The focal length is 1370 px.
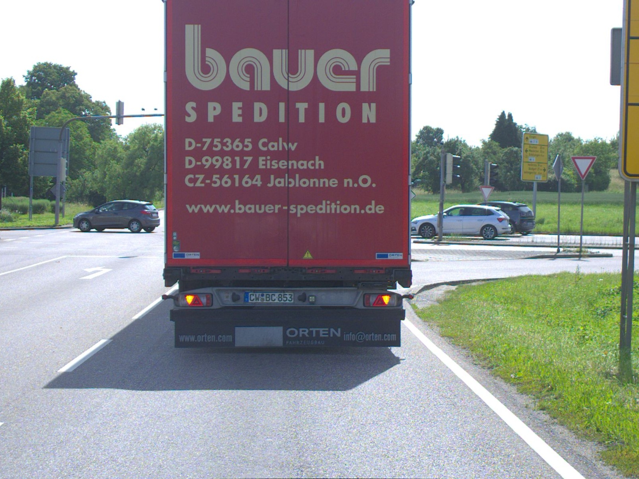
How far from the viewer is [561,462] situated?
839 cm

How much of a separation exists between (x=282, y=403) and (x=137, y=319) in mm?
7863

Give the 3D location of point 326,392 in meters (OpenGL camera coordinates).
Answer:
(0.05, -1.28, -11.54)

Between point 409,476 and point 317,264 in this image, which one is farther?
point 317,264

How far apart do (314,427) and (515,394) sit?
2439mm

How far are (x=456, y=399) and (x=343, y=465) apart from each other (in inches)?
124

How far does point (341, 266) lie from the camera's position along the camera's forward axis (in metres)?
13.9

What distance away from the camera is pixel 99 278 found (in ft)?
91.5

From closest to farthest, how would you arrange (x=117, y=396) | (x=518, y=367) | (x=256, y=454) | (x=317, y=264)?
1. (x=256, y=454)
2. (x=117, y=396)
3. (x=518, y=367)
4. (x=317, y=264)

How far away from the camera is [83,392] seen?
1125 centimetres

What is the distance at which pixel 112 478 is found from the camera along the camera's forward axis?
7.71m

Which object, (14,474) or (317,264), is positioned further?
(317,264)

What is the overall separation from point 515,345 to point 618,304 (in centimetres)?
963

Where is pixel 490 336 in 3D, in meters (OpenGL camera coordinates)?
(2.02, -1.14, -16.17)

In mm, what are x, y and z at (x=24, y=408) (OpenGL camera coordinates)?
(-2223, -1270, -10325)

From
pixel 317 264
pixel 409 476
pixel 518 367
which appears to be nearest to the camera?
pixel 409 476

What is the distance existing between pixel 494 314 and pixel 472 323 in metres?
1.31

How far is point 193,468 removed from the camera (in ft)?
26.3

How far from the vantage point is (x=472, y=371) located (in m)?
13.1

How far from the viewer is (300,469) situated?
8.08 meters

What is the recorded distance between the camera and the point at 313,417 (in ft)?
33.1

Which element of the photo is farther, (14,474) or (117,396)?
(117,396)

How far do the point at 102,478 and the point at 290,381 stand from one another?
457 centimetres
